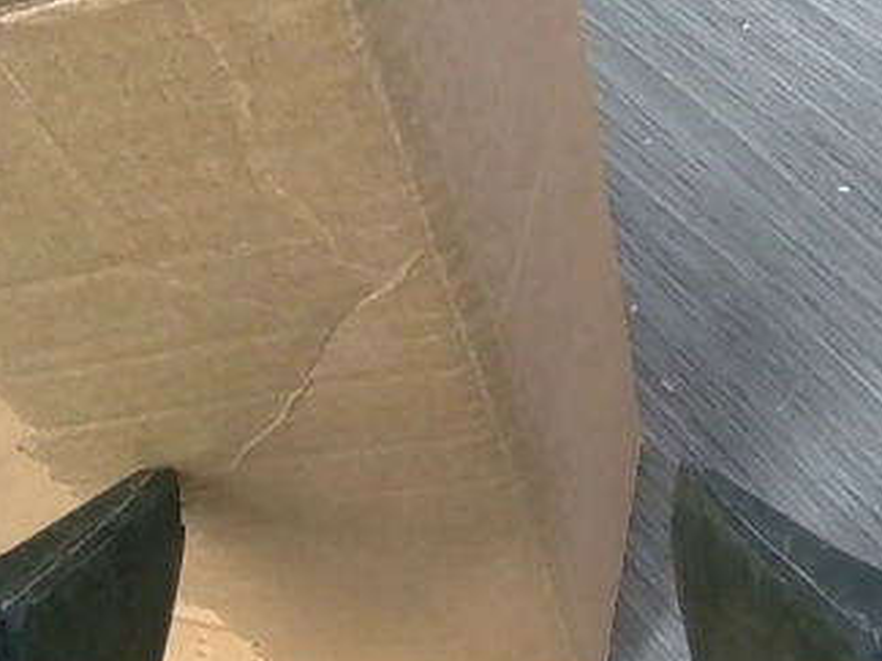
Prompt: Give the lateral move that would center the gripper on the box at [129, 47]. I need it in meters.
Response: left 0.024

